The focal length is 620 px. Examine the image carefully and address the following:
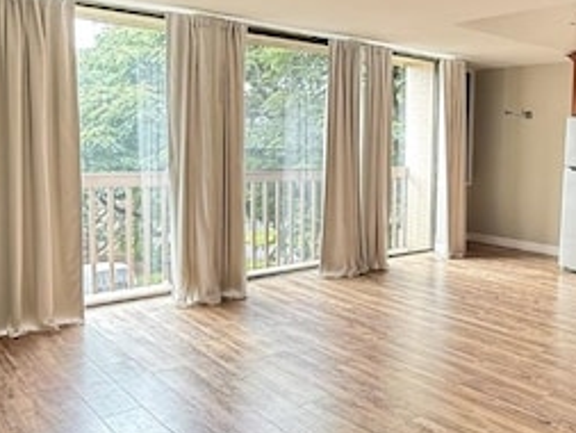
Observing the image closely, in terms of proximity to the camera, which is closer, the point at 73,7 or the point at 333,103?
the point at 73,7

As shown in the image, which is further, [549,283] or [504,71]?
[504,71]

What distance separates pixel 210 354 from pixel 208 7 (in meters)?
2.45

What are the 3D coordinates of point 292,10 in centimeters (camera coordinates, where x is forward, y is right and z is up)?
(460, 6, 151)

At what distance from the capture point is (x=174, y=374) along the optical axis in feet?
12.1

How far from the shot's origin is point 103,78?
5107 millimetres

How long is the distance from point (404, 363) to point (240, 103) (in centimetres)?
255

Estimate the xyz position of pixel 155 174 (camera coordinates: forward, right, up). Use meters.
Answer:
(5.23, -0.96, 0.34)

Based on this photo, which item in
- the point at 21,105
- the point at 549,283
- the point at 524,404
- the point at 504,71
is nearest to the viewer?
the point at 524,404

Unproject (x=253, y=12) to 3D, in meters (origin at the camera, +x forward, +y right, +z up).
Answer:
(4.80, -0.22, 1.54)

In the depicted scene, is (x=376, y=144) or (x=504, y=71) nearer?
(x=376, y=144)

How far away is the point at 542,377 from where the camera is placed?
128 inches

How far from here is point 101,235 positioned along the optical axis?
5288 millimetres

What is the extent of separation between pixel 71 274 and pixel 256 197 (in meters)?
1.74

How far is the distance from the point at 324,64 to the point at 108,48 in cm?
180

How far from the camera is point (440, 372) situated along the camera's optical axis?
3.44 m

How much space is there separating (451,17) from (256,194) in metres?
2.47

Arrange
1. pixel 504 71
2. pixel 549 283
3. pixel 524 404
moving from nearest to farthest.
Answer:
pixel 524 404
pixel 549 283
pixel 504 71

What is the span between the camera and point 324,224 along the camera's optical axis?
585cm

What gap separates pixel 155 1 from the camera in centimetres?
461

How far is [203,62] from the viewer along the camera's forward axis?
4.96m

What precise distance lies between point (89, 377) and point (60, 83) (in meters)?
1.95

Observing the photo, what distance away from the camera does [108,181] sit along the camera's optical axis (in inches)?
205
